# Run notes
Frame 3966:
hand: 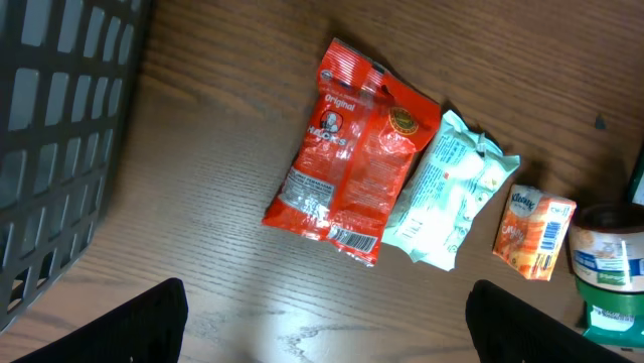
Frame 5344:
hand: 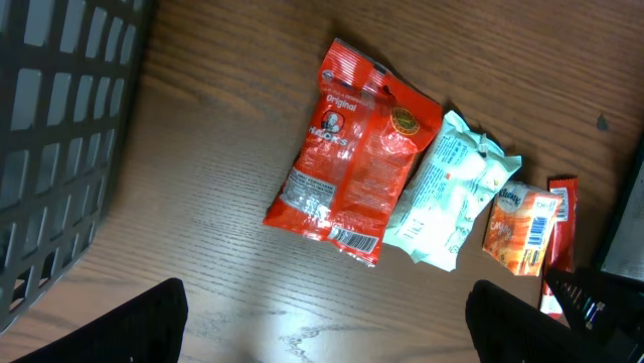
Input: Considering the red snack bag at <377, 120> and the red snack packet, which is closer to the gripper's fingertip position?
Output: the red snack bag
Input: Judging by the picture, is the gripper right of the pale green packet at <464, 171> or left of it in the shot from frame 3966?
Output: left
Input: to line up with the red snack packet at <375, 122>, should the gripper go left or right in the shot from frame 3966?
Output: right
